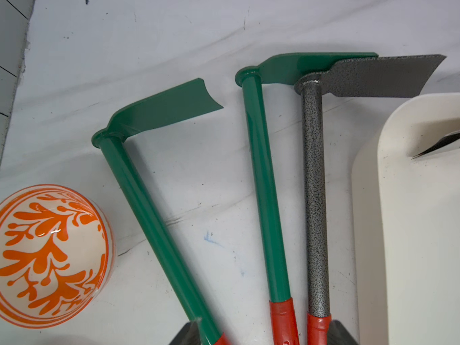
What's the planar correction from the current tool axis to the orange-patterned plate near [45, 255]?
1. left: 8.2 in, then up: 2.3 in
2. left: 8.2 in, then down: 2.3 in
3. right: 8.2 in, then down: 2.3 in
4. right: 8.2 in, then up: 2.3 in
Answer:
2
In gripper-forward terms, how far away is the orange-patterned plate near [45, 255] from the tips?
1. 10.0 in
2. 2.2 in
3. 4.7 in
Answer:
3
